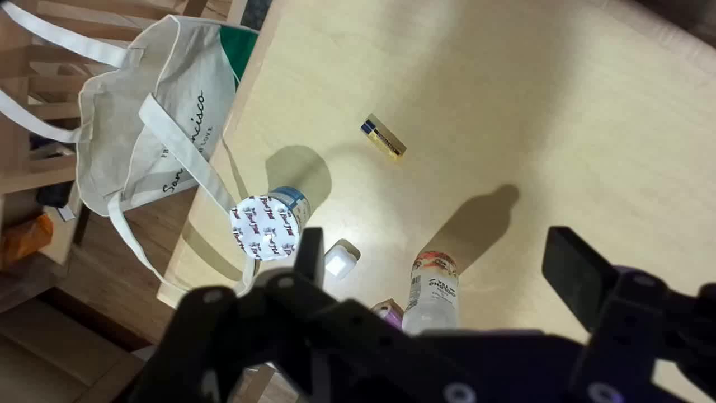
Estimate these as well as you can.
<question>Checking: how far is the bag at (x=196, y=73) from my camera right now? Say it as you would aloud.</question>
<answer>six hundred sixteen millimetres</answer>
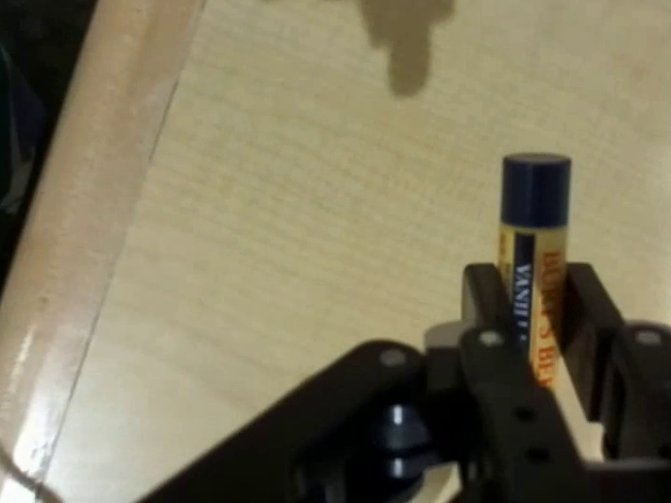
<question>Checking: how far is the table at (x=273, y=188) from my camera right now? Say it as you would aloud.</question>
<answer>two hundred thirty-nine millimetres</answer>
